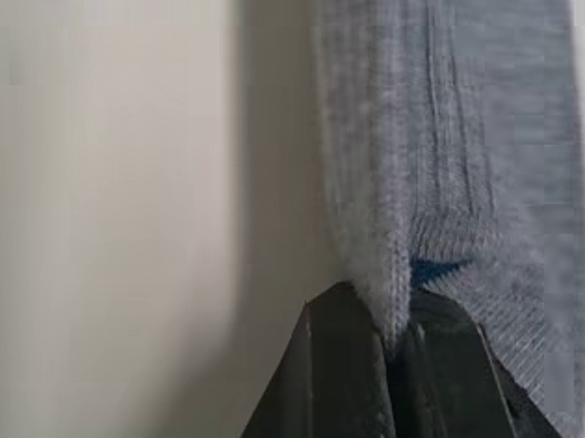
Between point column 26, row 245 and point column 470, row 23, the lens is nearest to point column 26, row 245.
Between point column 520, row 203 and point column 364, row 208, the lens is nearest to point column 364, row 208.
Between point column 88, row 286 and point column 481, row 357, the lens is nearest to point column 481, row 357.
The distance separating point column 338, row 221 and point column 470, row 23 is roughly 5 centimeters.
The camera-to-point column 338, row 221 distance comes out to 9 centimeters.
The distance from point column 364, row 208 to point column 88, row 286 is 4 centimeters.
